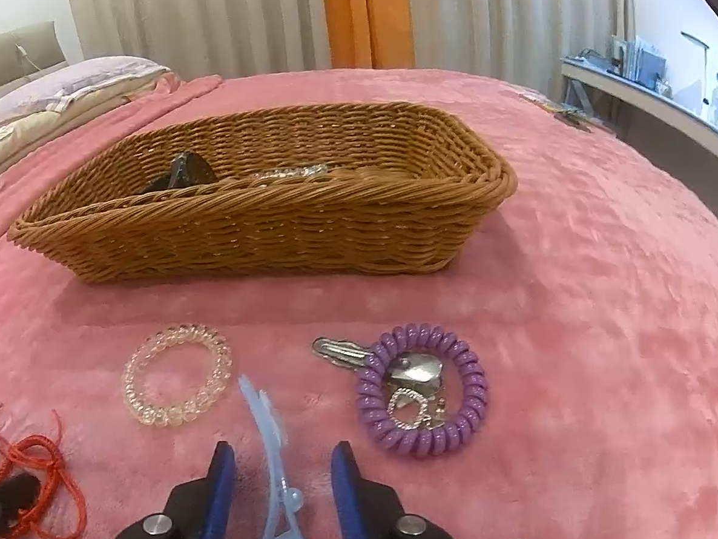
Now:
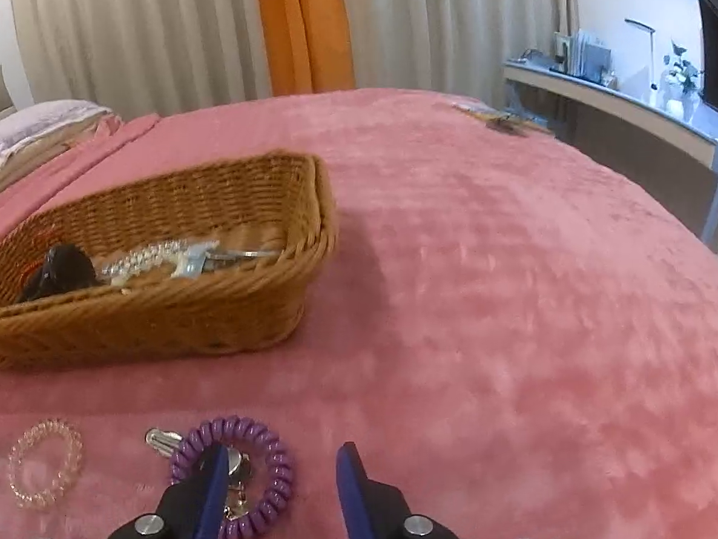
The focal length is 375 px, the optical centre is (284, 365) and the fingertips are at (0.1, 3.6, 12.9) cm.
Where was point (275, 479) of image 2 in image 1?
[474, 387]
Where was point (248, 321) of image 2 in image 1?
[431, 237]
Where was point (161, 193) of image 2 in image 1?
[281, 126]
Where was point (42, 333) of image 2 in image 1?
[174, 230]
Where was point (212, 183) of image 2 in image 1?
[337, 123]
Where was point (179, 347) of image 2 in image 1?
[340, 261]
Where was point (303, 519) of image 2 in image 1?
[501, 429]
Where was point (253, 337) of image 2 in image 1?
[423, 257]
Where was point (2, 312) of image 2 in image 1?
[126, 200]
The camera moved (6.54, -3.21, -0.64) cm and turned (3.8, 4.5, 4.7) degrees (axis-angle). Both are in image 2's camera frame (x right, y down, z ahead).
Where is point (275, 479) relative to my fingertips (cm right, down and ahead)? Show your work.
In image 1: (474, 387)
Lens distortion: too large to triangulate
Depth ~ 13.8 cm
Right of the camera = (x - centre x) * depth / focal length = (275 - 284) * 13.8 / 375 = -0.3 cm
Down from the camera = (y - centre y) * depth / focal length = (479 - 365) * 13.8 / 375 = 4.2 cm
From the fingertips = (right, down, depth) - fingertips = (-0.3, 4.2, 13.8) - (0.1, 3.6, 12.9) = (-0.4, 0.6, 0.9) cm
Between the fingers? maybe
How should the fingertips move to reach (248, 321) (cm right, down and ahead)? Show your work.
In image 1: (431, 237)
Lens distortion: too large to triangulate
Depth ~ 16.7 cm
Right of the camera = (x - centre x) * depth / focal length = (248 - 284) * 16.7 / 375 = -1.6 cm
Down from the camera = (y - centre y) * depth / focal length = (321 - 365) * 16.7 / 375 = -2.0 cm
From the fingertips = (right, down, depth) - fingertips = (-1.6, -2.0, 16.7) - (0.1, 3.6, 12.9) = (-1.7, -5.6, 3.8) cm
Between the fingers? no
